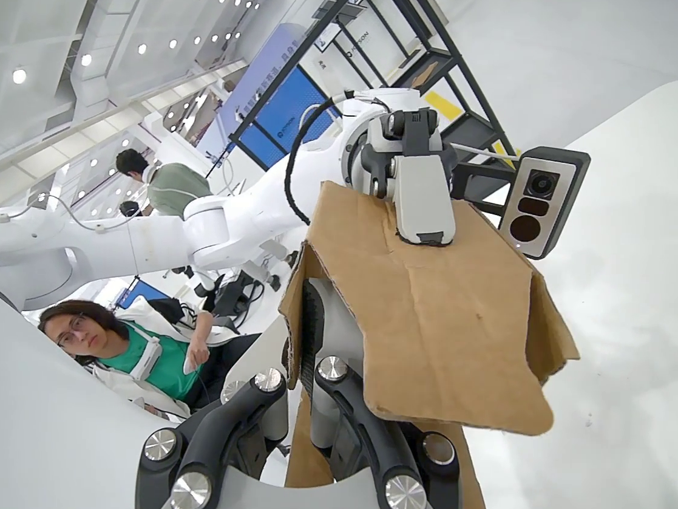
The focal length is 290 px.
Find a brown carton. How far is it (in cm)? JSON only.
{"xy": [465, 333], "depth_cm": 8.4}
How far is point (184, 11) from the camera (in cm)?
434.8
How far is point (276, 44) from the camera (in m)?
3.563
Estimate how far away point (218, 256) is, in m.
0.465
